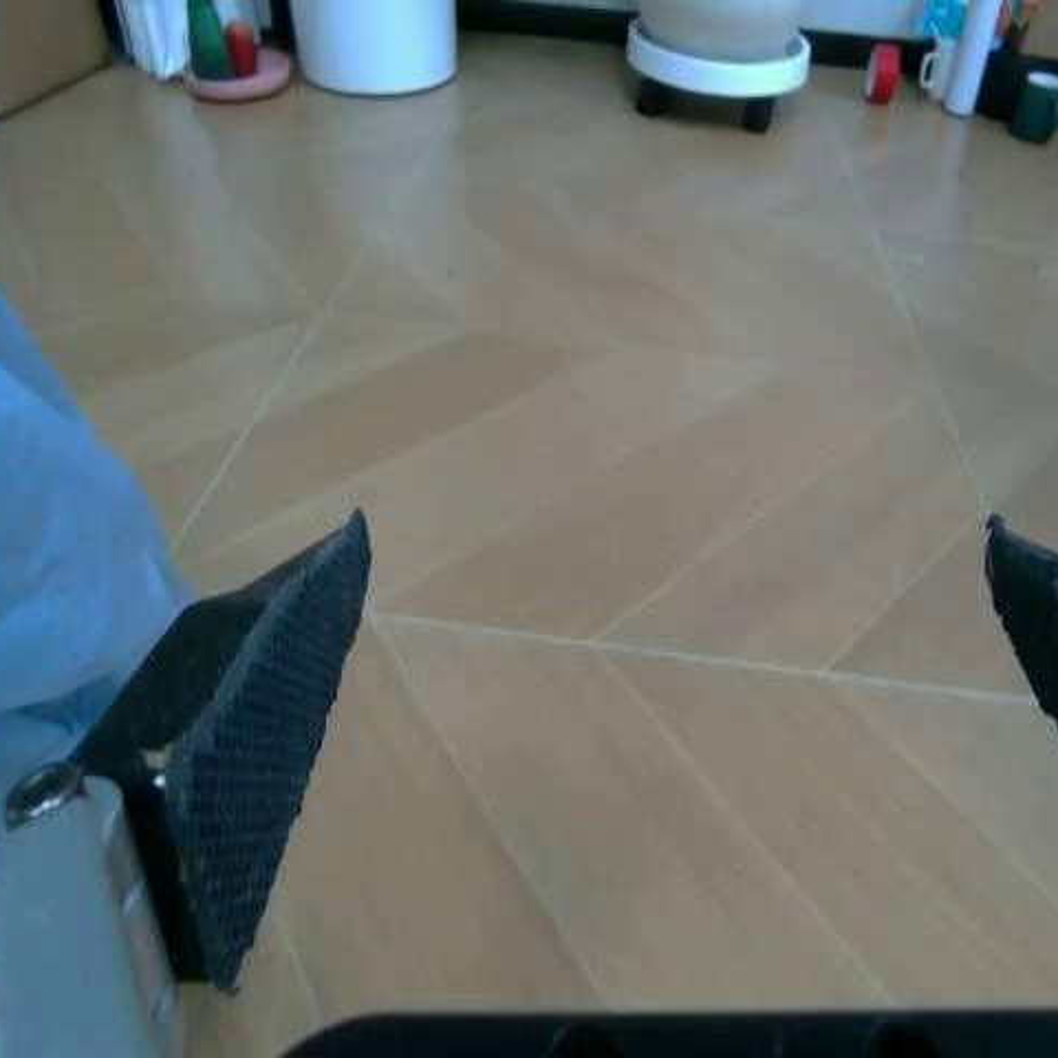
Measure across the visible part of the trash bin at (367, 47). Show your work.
Physical size ≈ 32.4 cm
Opposite edges: (298, 47), (455, 47)
Apparent size = 455 − 298 = 157 px
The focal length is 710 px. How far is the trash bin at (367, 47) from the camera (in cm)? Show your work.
Depth = focal length × physical size ÷ apparent size = 710 × 32.4 ÷ 157 = 146.5 cm
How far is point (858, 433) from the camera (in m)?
0.85
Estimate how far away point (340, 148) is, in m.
1.30
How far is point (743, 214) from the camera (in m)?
1.22
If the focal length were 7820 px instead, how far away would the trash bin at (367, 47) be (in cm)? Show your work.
Depth = focal length × physical size ÷ apparent size = 7820 × 32.4 ÷ 157 = 1613.8 cm
